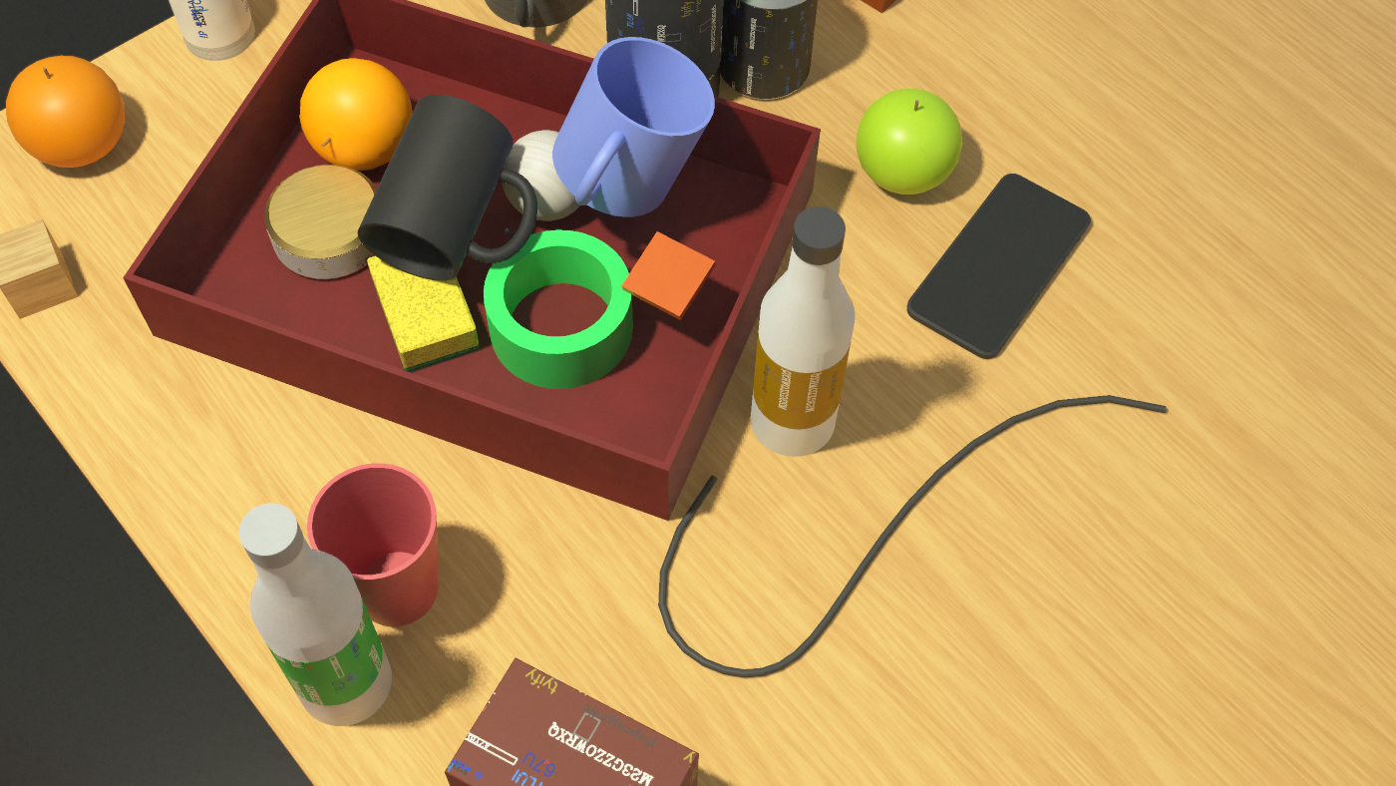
Estimate the camera's range to the phone at pixel (998,265). (Unit: centimetres)
=> Around 119.8 centimetres.
What's the distance to the sponge at pixel (424,316) from the camera position? (Unit: centimetres)
=> Depth: 113.7 centimetres.
In this image, which is closer: the spot at (1222,628) or the spot at (726,49)?
=> The nearer one is the spot at (1222,628).
Would the block at pixel (33,270) be more than 50 centimetres from the camera in this shot? True or false?
=> true
What is the distance between the camera and the spot at (1019,510)? (Unit: centimetres)
=> Maybe 110.7 centimetres.
Find the depth of the spot at (1256,440). (Unit: centimetres)
=> The depth is 113.8 centimetres.
I need to know: is the spot at (458,314) over 150 centimetres from the camera? True or false?
=> false
